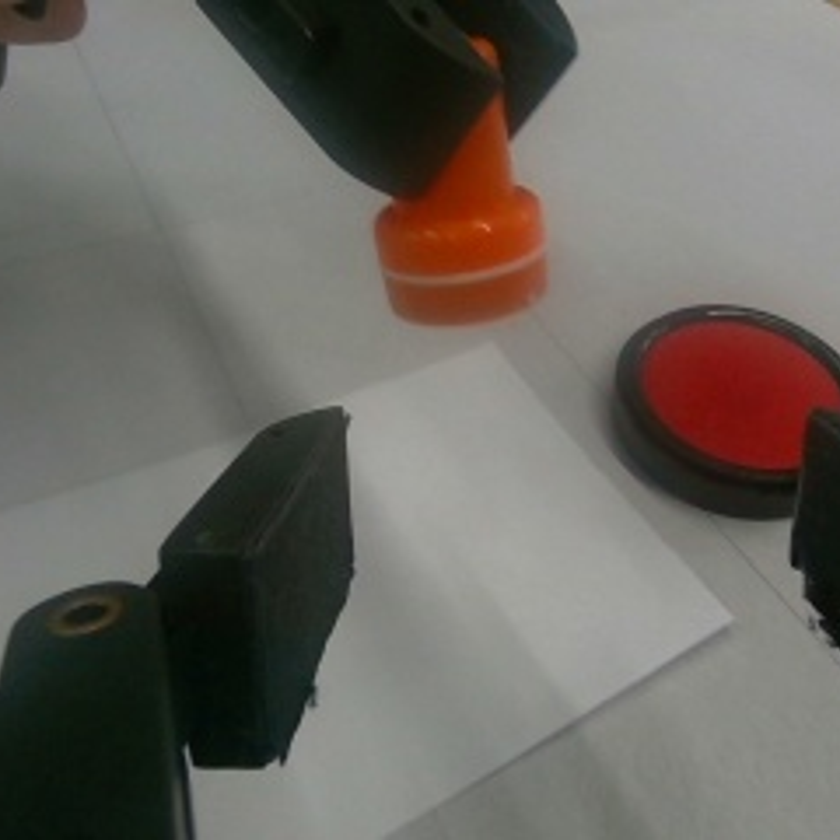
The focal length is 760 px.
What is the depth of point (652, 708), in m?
0.157
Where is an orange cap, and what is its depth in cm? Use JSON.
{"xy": [460, 236], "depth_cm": 10.5}
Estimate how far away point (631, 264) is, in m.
0.256
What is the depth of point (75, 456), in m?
0.191
